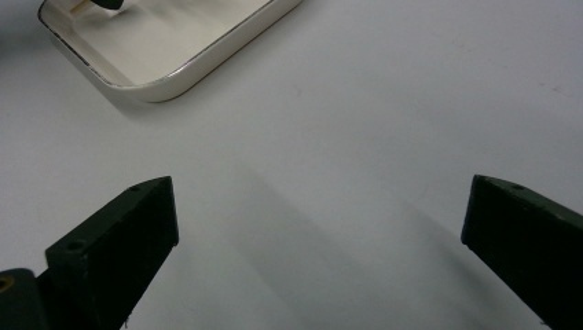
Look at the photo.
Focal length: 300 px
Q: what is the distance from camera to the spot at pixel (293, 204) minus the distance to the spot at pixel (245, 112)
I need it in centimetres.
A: Just about -3.0 centimeters.
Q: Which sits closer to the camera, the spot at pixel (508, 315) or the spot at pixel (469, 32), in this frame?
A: I'd say the spot at pixel (508, 315).
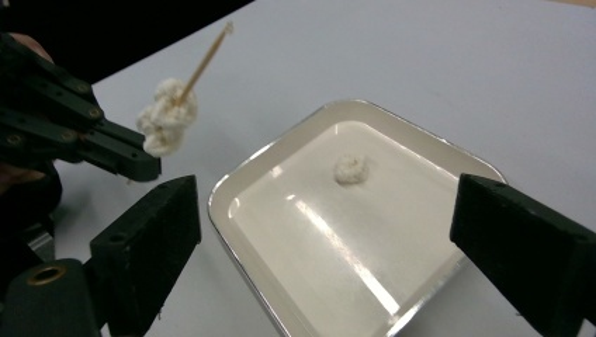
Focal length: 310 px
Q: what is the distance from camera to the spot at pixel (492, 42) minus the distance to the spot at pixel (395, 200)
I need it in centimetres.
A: Just about 8.3 centimeters.
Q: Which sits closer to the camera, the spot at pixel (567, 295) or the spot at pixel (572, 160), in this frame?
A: I'd say the spot at pixel (567, 295).
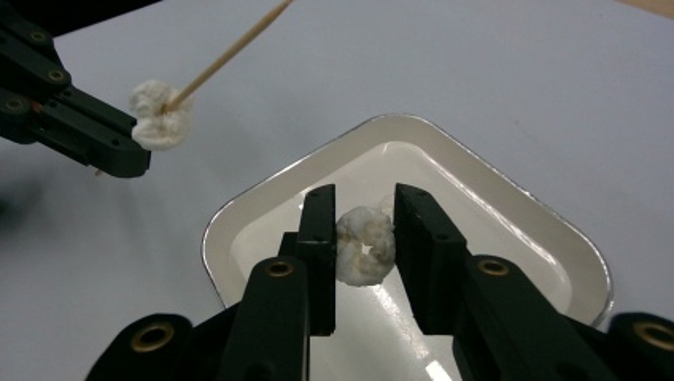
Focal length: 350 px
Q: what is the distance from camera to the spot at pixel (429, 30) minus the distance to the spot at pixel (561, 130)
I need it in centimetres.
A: Just about 8.5 centimeters.
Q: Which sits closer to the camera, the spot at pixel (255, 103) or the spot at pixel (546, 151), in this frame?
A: I'd say the spot at pixel (546, 151).
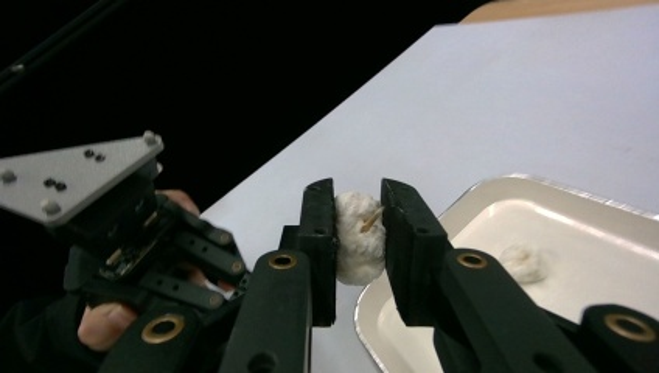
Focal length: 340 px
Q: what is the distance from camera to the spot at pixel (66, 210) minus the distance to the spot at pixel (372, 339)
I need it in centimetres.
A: Just about -6.0 centimeters.
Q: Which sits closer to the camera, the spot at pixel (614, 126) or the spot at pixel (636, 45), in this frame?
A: I'd say the spot at pixel (614, 126).
